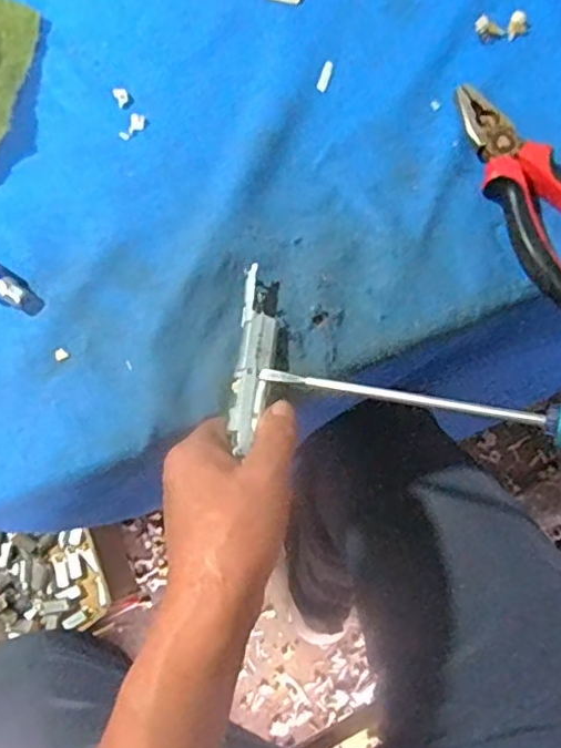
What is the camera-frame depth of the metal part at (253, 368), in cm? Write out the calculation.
Opposite edges: (258, 265), (233, 454)
Real size across the view ≈ 10.6 cm
Size in pixels = √((258 - 233)² + (454 - 265)²) = 191 px
Focal length ≈ 660 px
Depth = focal length · real size / size in pixels = 660 · 10.6 / 191 = 36.6 cm
